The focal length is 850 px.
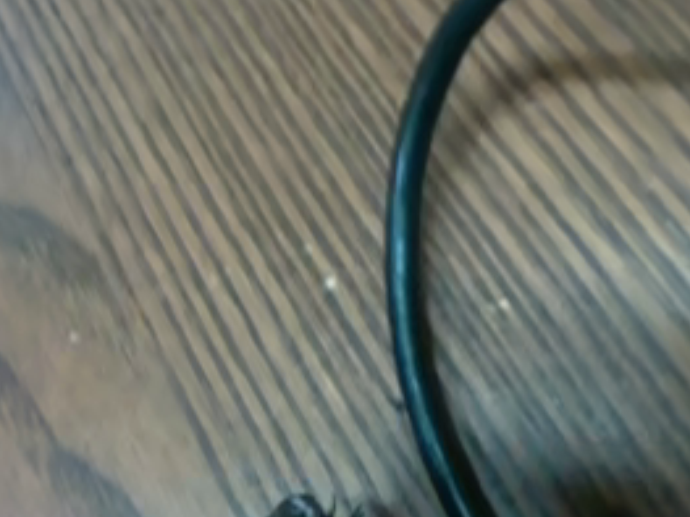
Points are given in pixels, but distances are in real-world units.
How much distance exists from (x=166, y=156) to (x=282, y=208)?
23 millimetres

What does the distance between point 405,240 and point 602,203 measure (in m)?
0.027

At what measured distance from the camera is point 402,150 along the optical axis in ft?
0.388

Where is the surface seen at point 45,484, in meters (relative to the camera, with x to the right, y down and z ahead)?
(-0.041, 0.032, 0.128)

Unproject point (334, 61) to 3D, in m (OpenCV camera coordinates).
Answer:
(-0.001, -0.030, 0.131)

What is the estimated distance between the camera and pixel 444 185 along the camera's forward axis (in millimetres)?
118

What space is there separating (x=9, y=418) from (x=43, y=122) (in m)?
0.048

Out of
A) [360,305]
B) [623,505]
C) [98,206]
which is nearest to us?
[623,505]

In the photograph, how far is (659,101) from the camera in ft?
0.360

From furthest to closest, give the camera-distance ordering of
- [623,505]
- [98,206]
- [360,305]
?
[98,206] → [360,305] → [623,505]

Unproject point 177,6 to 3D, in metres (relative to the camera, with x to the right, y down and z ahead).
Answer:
(-0.027, -0.042, 0.146)

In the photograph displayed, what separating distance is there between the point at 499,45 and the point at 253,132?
4.0 centimetres

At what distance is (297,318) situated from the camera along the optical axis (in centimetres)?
12.1

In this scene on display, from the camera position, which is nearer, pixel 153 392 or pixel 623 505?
pixel 623 505

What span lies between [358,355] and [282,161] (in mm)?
33

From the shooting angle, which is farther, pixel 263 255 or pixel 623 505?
pixel 263 255

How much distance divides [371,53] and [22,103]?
62mm

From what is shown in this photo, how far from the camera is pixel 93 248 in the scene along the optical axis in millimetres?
137

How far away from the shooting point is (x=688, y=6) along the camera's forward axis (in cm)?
11.2

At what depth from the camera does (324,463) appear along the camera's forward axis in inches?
4.47

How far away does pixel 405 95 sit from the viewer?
125 mm

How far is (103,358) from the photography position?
0.131 metres

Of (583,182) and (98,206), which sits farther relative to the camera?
(98,206)
